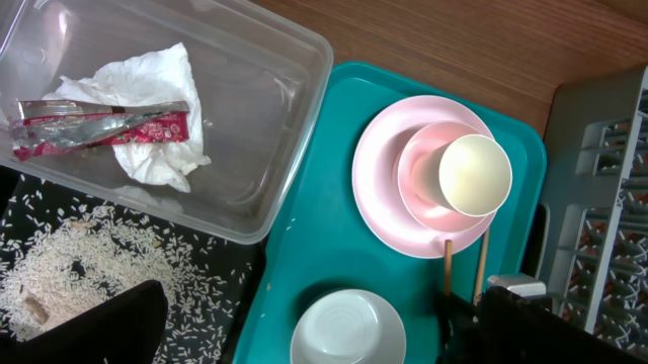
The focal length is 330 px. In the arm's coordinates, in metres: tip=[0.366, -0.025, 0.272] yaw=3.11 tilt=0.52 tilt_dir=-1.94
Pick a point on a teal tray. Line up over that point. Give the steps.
Teal tray: at (327, 254)
Where the gripper would land: (278, 220)
Gap right in the image ≈ 0.056 m
Gap up in the image ≈ -0.039 m
Image right, in the arm's axes = (cos(yaw), sin(yaw)) = (cos(3.11), sin(3.11)) = (-1.000, 0.032)
Image up, in the arm's axes = (-sin(yaw), cos(yaw)) = (-0.032, -1.000)
Move = gap right · image right + gap up · image up = 0.056 · (-1.000, 0.032) + (-0.039) · (-0.032, -1.000) = (-0.055, 0.041) m
Target = tip + move = (0.366, -0.025) + (-0.055, 0.041) = (0.311, 0.016) m
Distance to move = √((-0.055)² + 0.041²) = 0.069 m
Lined up already (within 0.02 m)? 0.069 ≥ 0.02, so no
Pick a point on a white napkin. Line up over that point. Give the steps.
White napkin: at (149, 80)
Where the gripper would land: (278, 220)
Gap right in the image ≈ -0.128 m
Gap up in the image ≈ 0.139 m
Image right, in the arm's axes = (cos(yaw), sin(yaw)) = (cos(3.11), sin(3.11)) = (-1.000, 0.032)
Image up, in the arm's axes = (-sin(yaw), cos(yaw)) = (-0.032, -1.000)
Move = gap right · image right + gap up · image up = -0.128 · (-1.000, 0.032) + 0.139 · (-0.032, -1.000) = (0.124, -0.143) m
Target = tip + move = (0.366, -0.025) + (0.124, -0.143) = (0.490, -0.168) m
Distance to move = √(0.124² + (-0.143)²) = 0.189 m
Lined up already (within 0.02 m)? 0.189 ≥ 0.02, so no
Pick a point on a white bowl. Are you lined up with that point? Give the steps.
White bowl: at (349, 332)
Where the gripper would land: (278, 220)
Gap right in the image ≈ 0.082 m
Gap up in the image ≈ -0.127 m
Image right, in the arm's axes = (cos(yaw), sin(yaw)) = (cos(3.11), sin(3.11)) = (-1.000, 0.032)
Image up, in the arm's axes = (-sin(yaw), cos(yaw)) = (-0.032, -1.000)
Move = gap right · image right + gap up · image up = 0.082 · (-1.000, 0.032) + (-0.127) · (-0.032, -1.000) = (-0.078, 0.130) m
Target = tip + move = (0.366, -0.025) + (-0.078, 0.130) = (0.288, 0.105) m
Distance to move = √((-0.078)² + 0.130²) = 0.152 m
Lined up (within 0.02 m)? 0.152 ≥ 0.02, so no
